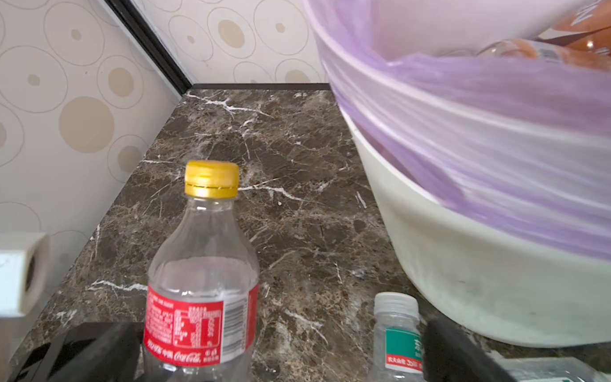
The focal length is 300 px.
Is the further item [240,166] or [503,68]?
[240,166]

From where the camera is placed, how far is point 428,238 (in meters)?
0.17

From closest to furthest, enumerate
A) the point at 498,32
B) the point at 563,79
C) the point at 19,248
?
the point at 563,79 → the point at 19,248 → the point at 498,32

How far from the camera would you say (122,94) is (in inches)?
23.85

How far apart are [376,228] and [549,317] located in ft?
0.71

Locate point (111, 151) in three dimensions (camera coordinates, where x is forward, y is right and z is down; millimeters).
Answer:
(606, -421, -80)

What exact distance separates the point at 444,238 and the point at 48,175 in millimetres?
651

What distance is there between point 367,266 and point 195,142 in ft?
1.31

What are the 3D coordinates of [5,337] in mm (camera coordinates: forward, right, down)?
(139, -148, 67)

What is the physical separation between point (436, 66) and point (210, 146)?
0.53m

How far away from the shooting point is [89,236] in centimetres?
59.5

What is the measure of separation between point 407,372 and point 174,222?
38.8 centimetres

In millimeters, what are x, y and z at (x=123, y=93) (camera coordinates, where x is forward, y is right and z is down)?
(605, -399, -201)

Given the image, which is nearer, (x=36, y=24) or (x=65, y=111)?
(x=36, y=24)

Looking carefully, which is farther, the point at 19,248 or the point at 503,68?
the point at 19,248

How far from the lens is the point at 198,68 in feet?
2.18

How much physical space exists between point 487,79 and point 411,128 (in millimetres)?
24

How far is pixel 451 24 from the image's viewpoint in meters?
0.27

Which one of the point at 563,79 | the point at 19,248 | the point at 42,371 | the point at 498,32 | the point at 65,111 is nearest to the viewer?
the point at 563,79

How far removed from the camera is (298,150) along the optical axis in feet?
1.58

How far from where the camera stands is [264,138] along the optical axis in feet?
1.70

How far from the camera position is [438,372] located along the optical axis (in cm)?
9.3

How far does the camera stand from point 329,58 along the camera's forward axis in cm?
11.0
